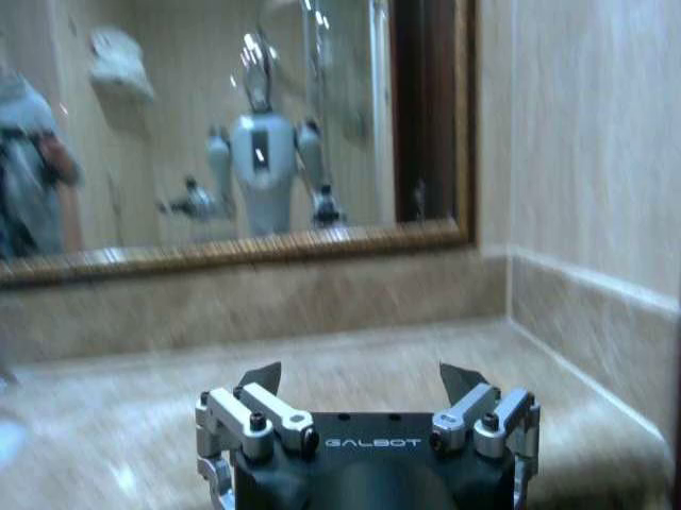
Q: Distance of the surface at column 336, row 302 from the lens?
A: The camera sees the surface at column 336, row 302 at a depth of 768 millimeters.
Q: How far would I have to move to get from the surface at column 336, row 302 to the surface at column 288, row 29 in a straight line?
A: The vector from the surface at column 336, row 302 to the surface at column 288, row 29 has a length of 415 millimeters.
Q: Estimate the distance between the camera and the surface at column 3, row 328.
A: The depth at the surface at column 3, row 328 is 734 millimeters.
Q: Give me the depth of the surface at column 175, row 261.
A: The distance from the camera to the surface at column 175, row 261 is 729 millimeters.
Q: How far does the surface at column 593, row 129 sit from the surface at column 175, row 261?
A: Measured point to point, the surface at column 175, row 261 and the surface at column 593, row 129 are 791 millimeters apart.
